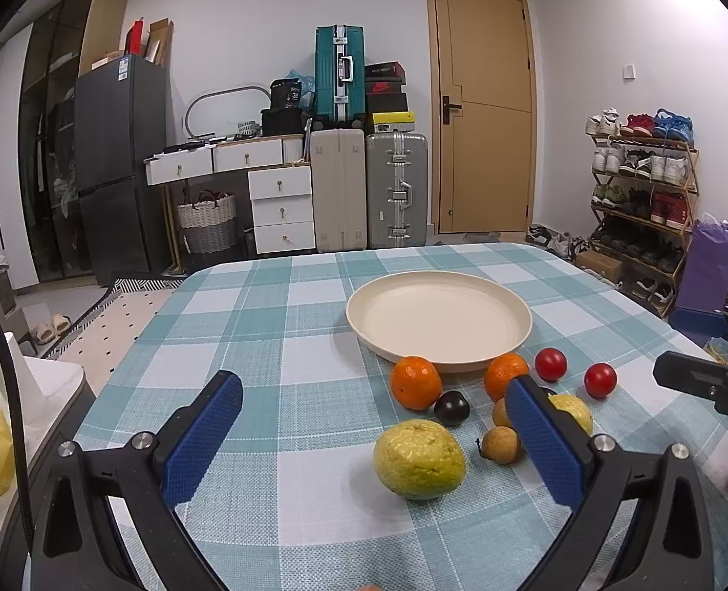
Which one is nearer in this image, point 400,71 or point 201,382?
point 201,382

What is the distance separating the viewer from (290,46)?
5.167 feet

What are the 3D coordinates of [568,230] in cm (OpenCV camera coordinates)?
(156.8, -48.8, 202.1)

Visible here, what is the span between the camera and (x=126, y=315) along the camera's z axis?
1.286 metres

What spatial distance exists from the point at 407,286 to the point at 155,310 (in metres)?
1.464

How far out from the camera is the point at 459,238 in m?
2.269

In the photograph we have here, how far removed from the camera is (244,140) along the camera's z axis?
1.468 m

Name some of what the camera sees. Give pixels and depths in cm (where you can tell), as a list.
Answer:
- door (484,141): 209.3 cm
- shoe rack (643,193)
- teal checked cloth (259,331): 34.3 cm
- cream plate (438,315): 35.5 cm

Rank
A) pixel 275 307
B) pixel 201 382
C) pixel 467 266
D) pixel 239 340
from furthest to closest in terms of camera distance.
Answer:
pixel 467 266 > pixel 275 307 > pixel 239 340 > pixel 201 382

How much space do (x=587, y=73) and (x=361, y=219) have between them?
1.947 metres

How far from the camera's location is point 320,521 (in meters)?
0.149

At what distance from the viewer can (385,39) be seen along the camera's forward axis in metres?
1.658

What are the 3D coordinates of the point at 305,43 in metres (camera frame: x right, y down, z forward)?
(-0.410, -1.681, 1.583)

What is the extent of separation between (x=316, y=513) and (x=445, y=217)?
93.80 inches

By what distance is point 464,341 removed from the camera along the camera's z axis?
309 millimetres

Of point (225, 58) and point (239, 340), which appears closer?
point (239, 340)

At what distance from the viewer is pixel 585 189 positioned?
173.4 cm

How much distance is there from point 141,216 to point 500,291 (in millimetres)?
1915
